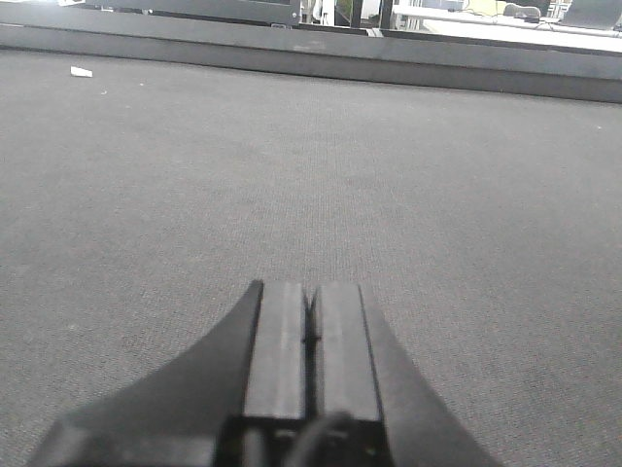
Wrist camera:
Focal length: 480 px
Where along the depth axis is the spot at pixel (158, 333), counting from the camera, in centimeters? 27.5 cm
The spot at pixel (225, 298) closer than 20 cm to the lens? no
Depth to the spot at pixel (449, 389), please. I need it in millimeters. 257 mm
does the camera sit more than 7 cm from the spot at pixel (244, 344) yes
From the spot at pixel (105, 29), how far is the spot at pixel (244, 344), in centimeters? 94.0 cm
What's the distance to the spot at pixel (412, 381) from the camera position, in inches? 3.2 in
